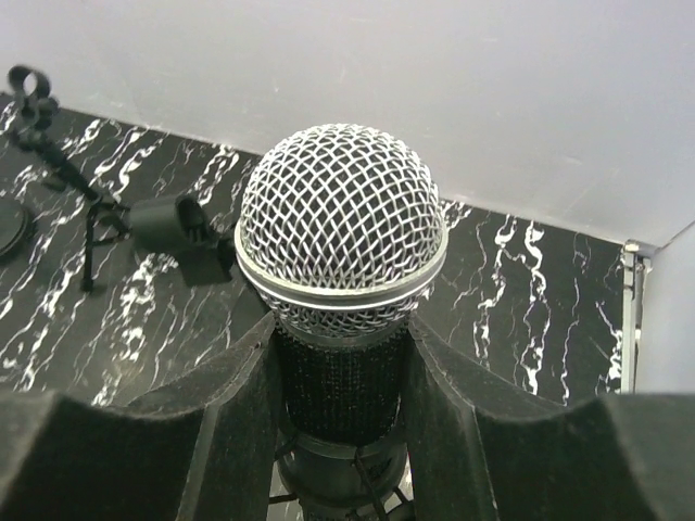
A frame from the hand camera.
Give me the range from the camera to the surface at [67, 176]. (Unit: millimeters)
About 455 millimeters from the camera.
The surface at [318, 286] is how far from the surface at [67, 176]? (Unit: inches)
Just about 18.8 inches.
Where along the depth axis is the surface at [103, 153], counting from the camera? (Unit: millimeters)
The depth is 671 millimeters.
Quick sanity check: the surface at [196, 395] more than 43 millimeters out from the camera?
yep
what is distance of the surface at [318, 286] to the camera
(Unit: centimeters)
I'd say 9.3 centimeters.
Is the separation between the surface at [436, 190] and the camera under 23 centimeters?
yep
